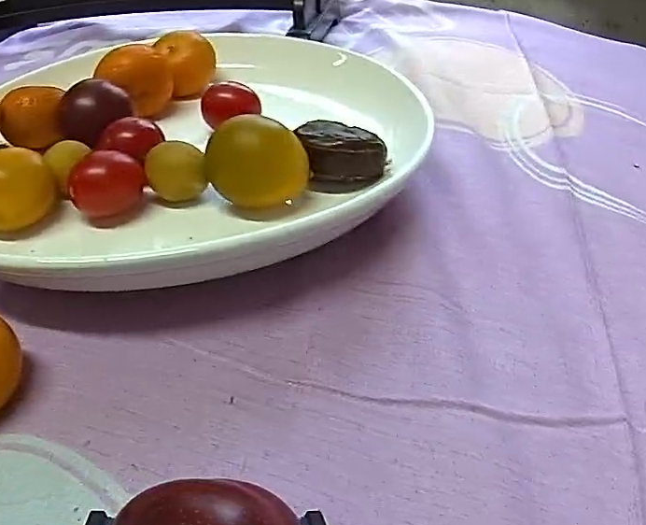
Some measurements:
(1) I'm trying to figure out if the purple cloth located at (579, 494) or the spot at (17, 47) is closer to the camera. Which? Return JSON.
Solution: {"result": "purple cloth located at (579, 494)"}
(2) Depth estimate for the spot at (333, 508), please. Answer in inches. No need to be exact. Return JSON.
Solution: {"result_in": 6}
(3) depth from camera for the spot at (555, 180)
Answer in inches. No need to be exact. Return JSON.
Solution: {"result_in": 11}
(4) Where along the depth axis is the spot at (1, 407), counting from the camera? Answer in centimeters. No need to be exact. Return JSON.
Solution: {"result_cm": 16}
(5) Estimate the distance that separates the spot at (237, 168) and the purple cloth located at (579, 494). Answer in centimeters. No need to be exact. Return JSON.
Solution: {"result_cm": 17}
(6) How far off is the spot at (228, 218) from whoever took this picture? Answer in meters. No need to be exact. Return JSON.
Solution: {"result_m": 0.23}
